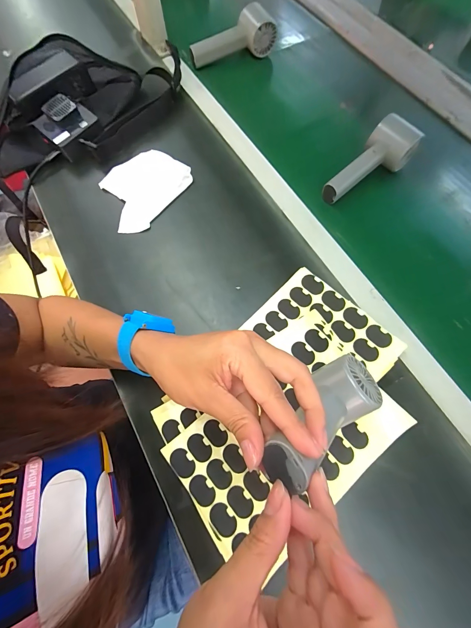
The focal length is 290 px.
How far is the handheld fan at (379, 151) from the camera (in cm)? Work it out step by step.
Edges: (405, 120), (330, 204)
True span: about 16.0 cm
Span in pixels = sqrt((405 - 330)^2 + (204 - 120)^2) = 113 px
Depth = focal length * true span / span in pixels = 290 * 16.0 / 113 = 41.1 cm
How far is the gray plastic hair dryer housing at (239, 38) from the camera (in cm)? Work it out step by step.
Edges: (196, 68), (270, 16)
True span: about 16.7 cm
Span in pixels = sqrt((270 - 196)^2 + (68 - 16)^2) = 90 px
Depth = focal length * true span / span in pixels = 290 * 16.7 / 90 = 53.8 cm
